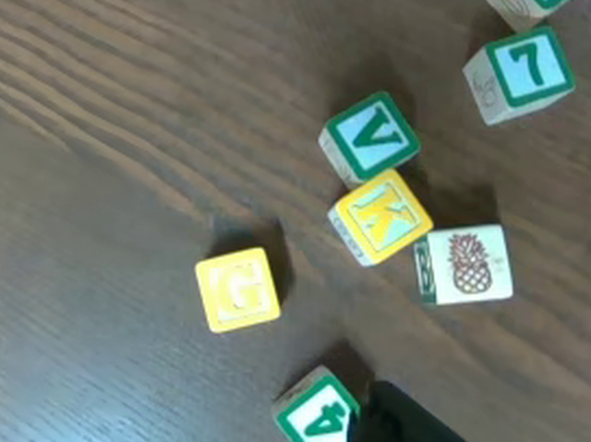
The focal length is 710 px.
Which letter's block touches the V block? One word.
K

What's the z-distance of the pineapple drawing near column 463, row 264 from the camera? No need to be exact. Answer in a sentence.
The distance from the camera to the pineapple drawing near column 463, row 264 is 0.31 m.

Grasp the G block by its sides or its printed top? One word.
Sides

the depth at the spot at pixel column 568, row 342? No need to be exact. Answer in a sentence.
The distance from the camera to the spot at pixel column 568, row 342 is 0.34 m.

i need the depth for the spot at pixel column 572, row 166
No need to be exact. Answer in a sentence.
The spot at pixel column 572, row 166 sits 0.35 m from the camera.

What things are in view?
Several toy blocks with letters, numbers and pictures lie on a dark wooden table, with part of a black gripper at the bottom edge.

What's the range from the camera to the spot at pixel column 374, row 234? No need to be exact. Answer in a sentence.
From where the picture was taken, the spot at pixel column 374, row 234 is about 0.31 m away.

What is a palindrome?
A palindrome is a word or phrase that reads the same forwards and backwards, such as "level".

